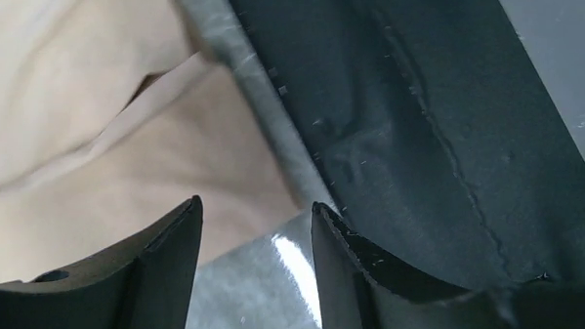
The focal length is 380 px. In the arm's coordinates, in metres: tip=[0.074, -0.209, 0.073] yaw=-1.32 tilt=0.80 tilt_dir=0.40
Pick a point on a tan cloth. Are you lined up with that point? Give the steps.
Tan cloth: at (64, 29)
Where the gripper would land, going straight down: (280, 184)
Gap right in the picture ~ -0.130 m
Gap up in the picture ~ 0.090 m
Picture right, in the arm's axes = (cos(yaw), sin(yaw)) = (cos(-1.32), sin(-1.32)) = (0.248, -0.969)
Picture up, in the arm's axes = (-sin(yaw), cos(yaw)) = (0.969, 0.248)
Move = gap right * picture right + gap up * picture up = -0.130 * (0.248, -0.969) + 0.090 * (0.969, 0.248) = (0.055, 0.148) m
Goal = tip + move = (0.074, -0.209) + (0.055, 0.148) = (0.129, -0.061) m
Distance to move = sqrt(0.055**2 + 0.148**2) = 0.158 m
Lined up (within 0.02 m)? 0.158 >= 0.02, so no
